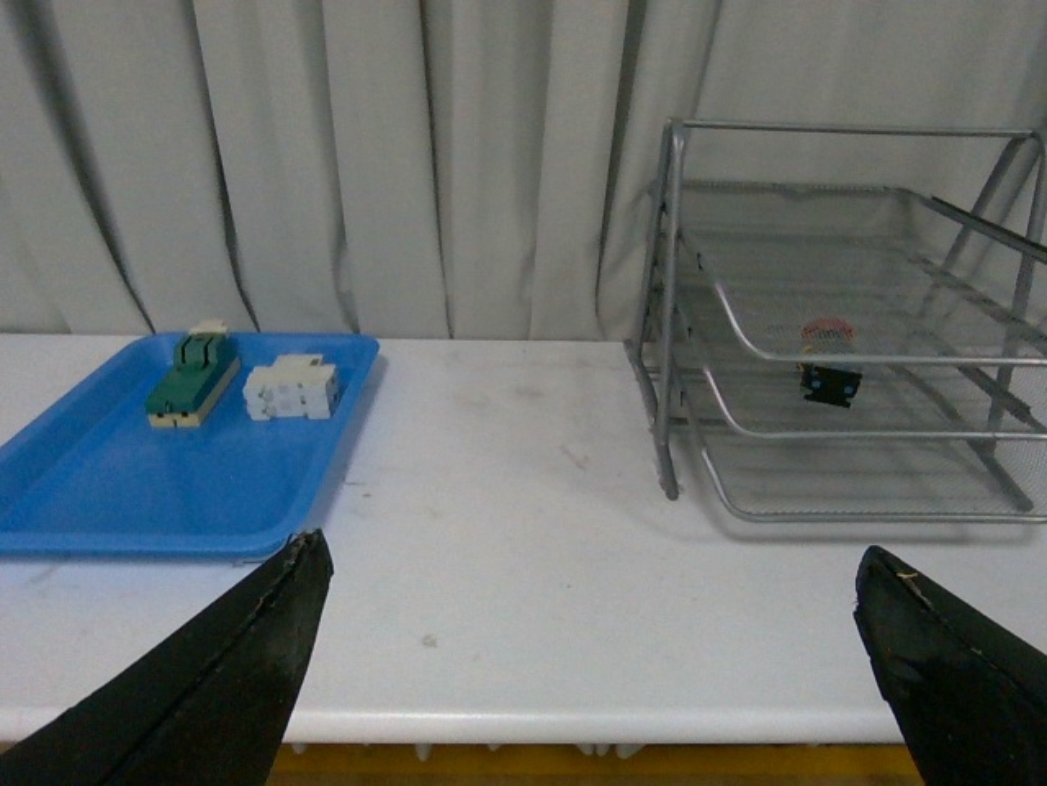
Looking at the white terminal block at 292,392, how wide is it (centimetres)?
Around 8.6 cm, I'd say.
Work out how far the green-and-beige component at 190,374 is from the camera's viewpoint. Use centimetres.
Around 64.2 cm.
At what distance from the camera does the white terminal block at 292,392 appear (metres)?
It's about 0.611 m away.
